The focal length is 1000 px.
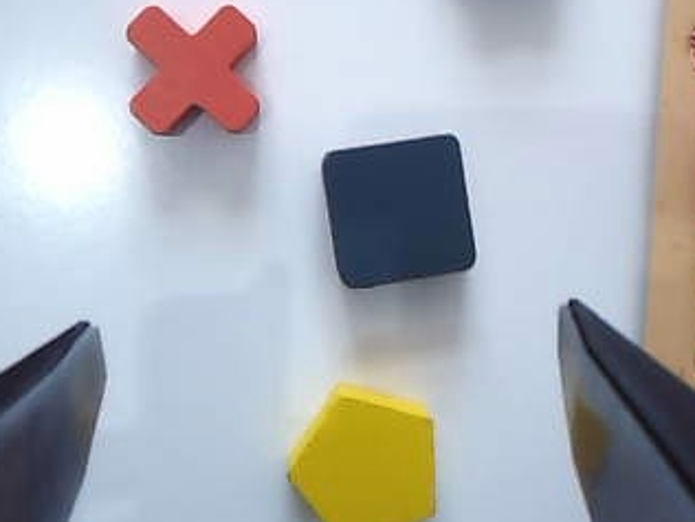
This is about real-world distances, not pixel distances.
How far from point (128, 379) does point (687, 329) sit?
129 millimetres

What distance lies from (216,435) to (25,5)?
0.350 feet

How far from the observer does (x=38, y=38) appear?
0.736 feet

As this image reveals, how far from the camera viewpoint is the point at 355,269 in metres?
0.222

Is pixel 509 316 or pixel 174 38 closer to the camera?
pixel 174 38

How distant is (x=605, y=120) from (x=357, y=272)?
69mm

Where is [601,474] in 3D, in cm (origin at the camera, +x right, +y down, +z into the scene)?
(2.5, 2.1, 9.9)

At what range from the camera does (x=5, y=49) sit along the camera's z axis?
0.224 metres

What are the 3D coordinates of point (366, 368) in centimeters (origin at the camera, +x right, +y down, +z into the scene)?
(0.4, 2.5, 23.7)

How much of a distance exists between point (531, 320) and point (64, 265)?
0.355 feet

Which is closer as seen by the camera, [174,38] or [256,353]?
[174,38]

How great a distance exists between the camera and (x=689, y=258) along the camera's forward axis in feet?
0.750

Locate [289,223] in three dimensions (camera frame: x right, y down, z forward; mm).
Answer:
(-13, -9, 232)

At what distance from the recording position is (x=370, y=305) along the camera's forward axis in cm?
23.5

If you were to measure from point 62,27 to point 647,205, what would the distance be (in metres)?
0.141

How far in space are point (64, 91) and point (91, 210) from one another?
0.090 feet

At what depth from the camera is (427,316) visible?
0.236m

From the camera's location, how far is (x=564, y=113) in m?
0.230

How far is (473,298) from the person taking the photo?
23.6 centimetres

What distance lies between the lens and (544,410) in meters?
0.240
